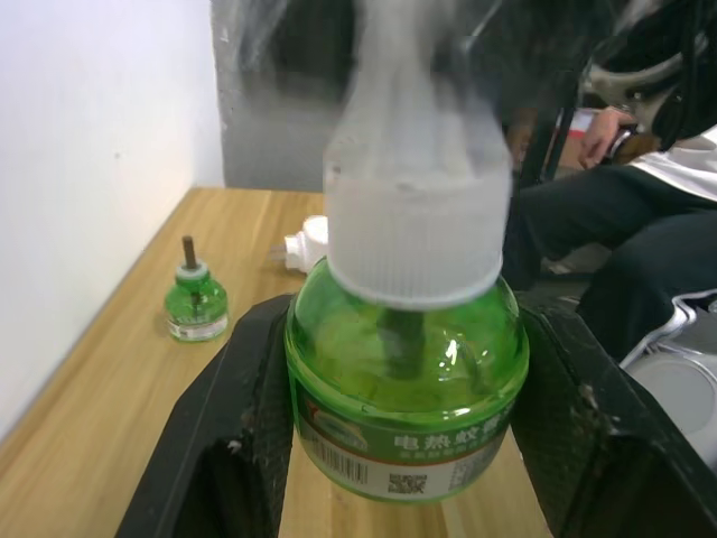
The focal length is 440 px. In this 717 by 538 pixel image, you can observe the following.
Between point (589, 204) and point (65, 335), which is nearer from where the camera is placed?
point (65, 335)

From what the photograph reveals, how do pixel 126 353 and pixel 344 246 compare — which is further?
pixel 126 353

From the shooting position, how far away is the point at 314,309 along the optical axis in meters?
0.07

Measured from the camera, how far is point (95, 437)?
10.30 inches

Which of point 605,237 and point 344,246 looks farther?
point 605,237

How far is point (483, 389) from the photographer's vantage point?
0.214 feet

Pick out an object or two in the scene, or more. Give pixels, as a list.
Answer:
- liquid bottle (406, 381)

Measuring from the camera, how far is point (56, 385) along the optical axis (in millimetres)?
293

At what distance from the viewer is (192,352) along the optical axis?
324 millimetres

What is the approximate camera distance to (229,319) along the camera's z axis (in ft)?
1.15

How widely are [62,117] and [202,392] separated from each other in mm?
301

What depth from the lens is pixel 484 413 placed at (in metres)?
0.07

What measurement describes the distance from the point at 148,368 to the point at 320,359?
284mm

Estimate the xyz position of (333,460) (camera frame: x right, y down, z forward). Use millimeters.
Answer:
(-3, 31, 72)

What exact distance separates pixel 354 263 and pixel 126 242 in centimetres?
38.2

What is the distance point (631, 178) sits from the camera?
94.6 cm

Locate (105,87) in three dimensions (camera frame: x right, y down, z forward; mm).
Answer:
(-190, -138, 340)

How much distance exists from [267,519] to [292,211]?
491 mm
